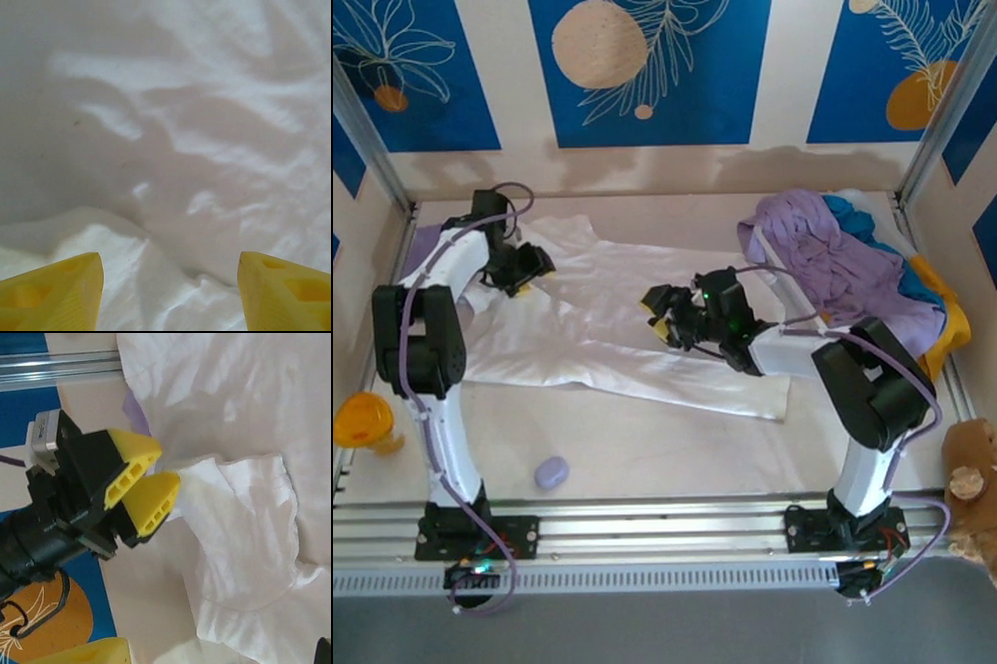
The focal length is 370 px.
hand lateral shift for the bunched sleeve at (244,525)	right 1.9 centimetres
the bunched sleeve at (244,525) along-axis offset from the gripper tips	21.7 centimetres
